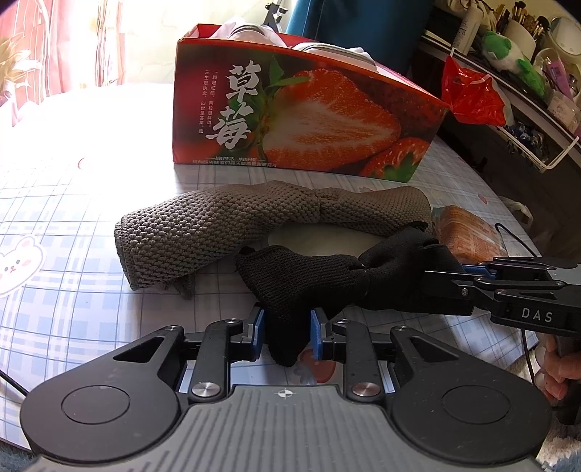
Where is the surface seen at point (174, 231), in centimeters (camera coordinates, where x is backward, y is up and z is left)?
(-14.9, 0.8, 6.5)

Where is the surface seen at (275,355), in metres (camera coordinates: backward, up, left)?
(-0.147, -0.064, 0.006)

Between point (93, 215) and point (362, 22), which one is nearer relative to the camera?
point (93, 215)

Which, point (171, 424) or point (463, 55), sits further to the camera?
point (463, 55)

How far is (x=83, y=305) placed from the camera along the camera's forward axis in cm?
14.0

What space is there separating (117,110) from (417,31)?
624 mm

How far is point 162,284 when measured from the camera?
168 millimetres

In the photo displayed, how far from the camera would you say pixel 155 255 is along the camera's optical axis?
5.66 inches

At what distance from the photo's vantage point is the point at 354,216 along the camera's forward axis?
0.210 meters

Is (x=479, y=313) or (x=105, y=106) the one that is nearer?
(x=479, y=313)

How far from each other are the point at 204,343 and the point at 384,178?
320 mm

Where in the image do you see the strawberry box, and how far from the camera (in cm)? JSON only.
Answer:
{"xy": [305, 120], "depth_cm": 24.8}

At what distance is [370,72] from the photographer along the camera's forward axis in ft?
0.707

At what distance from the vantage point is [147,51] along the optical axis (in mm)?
1358

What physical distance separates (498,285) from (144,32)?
2145 millimetres

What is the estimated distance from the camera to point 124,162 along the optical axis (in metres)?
0.241

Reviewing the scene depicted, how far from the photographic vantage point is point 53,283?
0.141 m

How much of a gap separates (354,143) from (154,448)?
30.5cm
